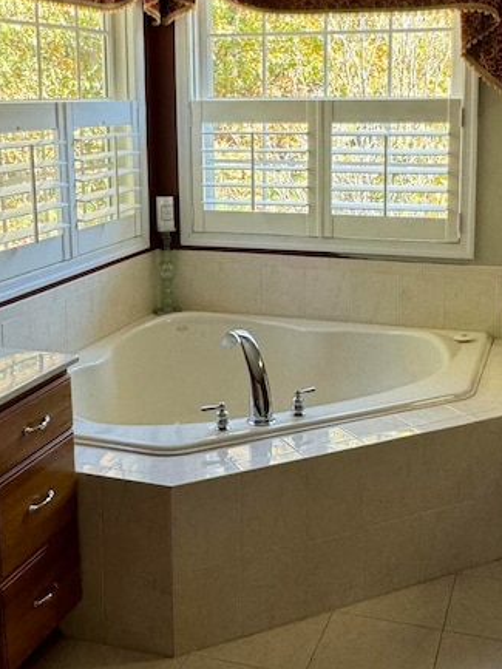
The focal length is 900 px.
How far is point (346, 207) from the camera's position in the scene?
3.69m

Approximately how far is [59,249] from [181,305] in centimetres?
87

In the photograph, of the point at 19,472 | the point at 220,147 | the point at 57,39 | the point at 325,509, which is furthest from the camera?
the point at 220,147

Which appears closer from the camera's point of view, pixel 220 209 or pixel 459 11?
pixel 459 11

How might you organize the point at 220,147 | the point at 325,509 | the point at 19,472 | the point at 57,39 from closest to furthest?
the point at 19,472 < the point at 325,509 < the point at 57,39 < the point at 220,147

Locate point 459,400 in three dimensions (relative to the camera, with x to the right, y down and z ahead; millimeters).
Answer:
(681, 213, 2965)

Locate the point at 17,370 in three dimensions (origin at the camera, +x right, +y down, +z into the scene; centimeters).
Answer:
(-59, 9, 229)

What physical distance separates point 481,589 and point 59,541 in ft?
4.19

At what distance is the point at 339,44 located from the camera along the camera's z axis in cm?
354

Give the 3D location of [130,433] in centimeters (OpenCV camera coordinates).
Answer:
(-35, 28, 266)

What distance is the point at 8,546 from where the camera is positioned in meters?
2.20

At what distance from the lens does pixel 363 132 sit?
3596mm

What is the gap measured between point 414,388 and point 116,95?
5.51ft

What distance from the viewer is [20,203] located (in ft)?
9.93

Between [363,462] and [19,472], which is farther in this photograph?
[363,462]

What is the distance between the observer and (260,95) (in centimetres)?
371

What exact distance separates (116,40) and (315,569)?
2196 mm

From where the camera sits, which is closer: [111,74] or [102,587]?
[102,587]

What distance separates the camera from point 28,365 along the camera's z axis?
2.33 metres

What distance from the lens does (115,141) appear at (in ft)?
11.7

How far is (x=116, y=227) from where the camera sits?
3.65m

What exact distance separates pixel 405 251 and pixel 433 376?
0.70 metres

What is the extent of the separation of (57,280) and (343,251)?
3.92ft
